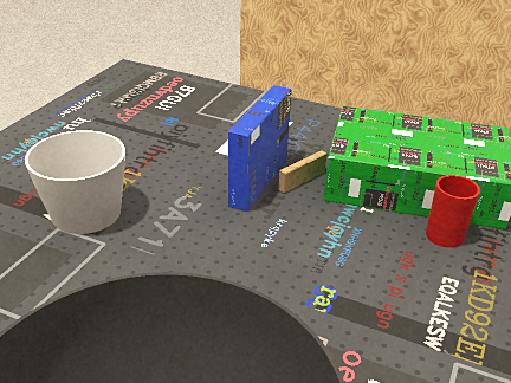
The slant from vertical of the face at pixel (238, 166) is 0°.
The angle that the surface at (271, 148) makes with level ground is 90°.
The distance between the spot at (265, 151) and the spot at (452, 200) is 14.9 centimetres.
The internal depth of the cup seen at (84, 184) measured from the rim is 5.0 centimetres.
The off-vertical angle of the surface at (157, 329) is 16°.
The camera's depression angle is 35°.
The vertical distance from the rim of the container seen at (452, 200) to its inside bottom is 4.3 centimetres.
